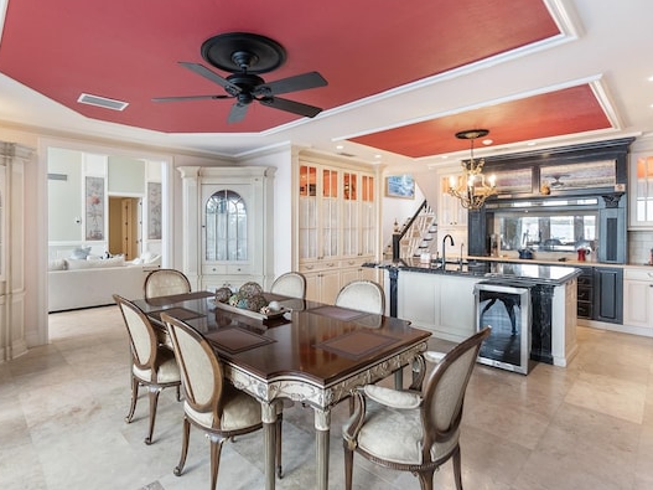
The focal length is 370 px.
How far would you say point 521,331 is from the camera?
3.69m

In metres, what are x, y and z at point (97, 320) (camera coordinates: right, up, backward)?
(-3.52, -1.16, -5.35)

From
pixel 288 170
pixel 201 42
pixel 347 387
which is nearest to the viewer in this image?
pixel 347 387

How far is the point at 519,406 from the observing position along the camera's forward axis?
3.00m

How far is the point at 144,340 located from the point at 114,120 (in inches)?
113

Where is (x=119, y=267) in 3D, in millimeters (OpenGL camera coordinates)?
(-3788, -407, -6421)

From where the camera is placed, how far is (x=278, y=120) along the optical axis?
13.9ft

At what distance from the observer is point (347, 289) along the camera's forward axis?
3.16 m

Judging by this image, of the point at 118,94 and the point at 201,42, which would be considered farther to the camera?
the point at 118,94

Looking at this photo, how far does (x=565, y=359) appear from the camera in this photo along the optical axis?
3898 mm

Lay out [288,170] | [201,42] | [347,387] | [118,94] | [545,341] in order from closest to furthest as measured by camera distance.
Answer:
[347,387], [201,42], [118,94], [545,341], [288,170]

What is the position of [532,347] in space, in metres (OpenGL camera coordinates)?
(2.16, -1.09, -4.04)

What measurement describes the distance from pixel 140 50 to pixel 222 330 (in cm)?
196

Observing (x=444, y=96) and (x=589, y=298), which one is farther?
(x=589, y=298)

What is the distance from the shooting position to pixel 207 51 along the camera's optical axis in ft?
7.89

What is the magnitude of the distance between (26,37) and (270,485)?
299 cm

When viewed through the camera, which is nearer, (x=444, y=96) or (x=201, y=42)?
(x=201, y=42)

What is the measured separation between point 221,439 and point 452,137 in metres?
4.56

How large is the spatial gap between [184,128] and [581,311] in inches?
238

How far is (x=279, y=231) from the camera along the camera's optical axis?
18.3ft

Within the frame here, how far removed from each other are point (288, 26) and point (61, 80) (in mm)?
2020

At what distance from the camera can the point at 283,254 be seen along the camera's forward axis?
5.52 metres

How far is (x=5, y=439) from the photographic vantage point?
2288mm
